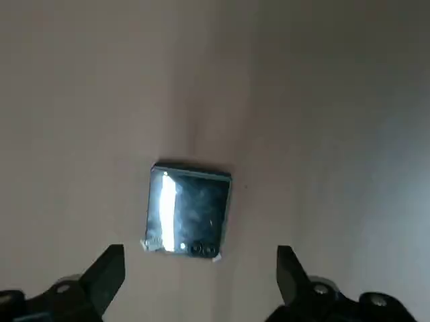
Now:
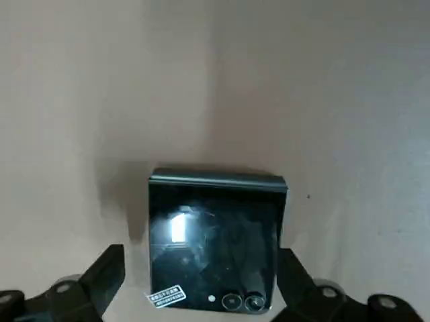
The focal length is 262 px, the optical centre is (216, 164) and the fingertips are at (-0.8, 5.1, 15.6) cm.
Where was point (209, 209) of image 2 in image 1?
[186, 190]
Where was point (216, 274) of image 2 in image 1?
[187, 230]
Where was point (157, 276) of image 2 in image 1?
[150, 230]
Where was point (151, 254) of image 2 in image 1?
[148, 216]
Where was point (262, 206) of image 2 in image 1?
[216, 189]
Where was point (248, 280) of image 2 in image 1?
[206, 235]
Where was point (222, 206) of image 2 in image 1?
[194, 189]
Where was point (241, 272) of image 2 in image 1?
[202, 230]
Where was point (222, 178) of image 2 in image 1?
[195, 172]
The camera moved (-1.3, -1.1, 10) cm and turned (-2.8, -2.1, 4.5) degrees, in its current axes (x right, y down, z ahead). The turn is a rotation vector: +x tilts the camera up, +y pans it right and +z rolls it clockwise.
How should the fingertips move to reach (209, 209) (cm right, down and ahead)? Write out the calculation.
Same point in image 1: (186, 190)
Lens distortion: small
Corrected for the turn = (186, 190) rotated by (2.8, 2.1, -4.5) degrees = (197, 179)
Disparity in y = 179 − 209 = -30 px
Pixels from centre = 179 − 164 = 15 px
Depth = (focal length × move down − pixels from centre × move ahead) ÷ disparity = (262 × (-1.1) − 15 × 10) ÷ (-30) = (-288.2 − 150) ÷ (-30) = -438.2 ÷ (-30) = 14.6 cm
Right of the camera = (x − centre x) × depth ÷ focal length = (209 − 216) × 14.6 ÷ 262 = -0.4 cm
Down from the camera = (y − centre y) × depth ÷ focal length = (209 − 164) × 14.6 ÷ 262 = 2.5 cm
From the fingertips = (right, down, depth) − fingertips = (-0.4, 2.5, 14.6) − (-0.8, 5.1, 15.6) = (0.4, -2.6, -1.0) cm
Would closing now pinch that exact spot? no
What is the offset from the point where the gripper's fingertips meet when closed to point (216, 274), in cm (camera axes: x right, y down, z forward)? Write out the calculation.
Same point in image 1: (187, 230)
Lens distortion: small
Corrected for the turn = (187, 230) rotated by (2.8, 2.1, -4.5) degrees = (202, 218)
Disparity in y = 218 − 274 = -56 px
Pixels from centre = 218 − 164 = 54 px
Depth = (focal length × move down − pixels from centre × move ahead) ÷ disparity = (262 × (-1.1) − 54 × 10) ÷ (-56) = (-288.2 − 540) ÷ (-56) = -828.2 ÷ (-56) = 14.8 cm
Right of the camera = (x − centre x) × depth ÷ focal length = (216 − 216) × 14.8 ÷ 262 = 0.0 cm
Down from the camera = (y − centre y) × depth ÷ focal length = (274 − 164) × 14.8 ÷ 262 = 6.2 cm
From the fingertips = (right, down, depth) − fingertips = (0.0, 6.2, 14.8) − (-0.8, 5.1, 15.6) = (0.8, 1.1, -0.8) cm
Would closing now pinch that exact spot? maybe
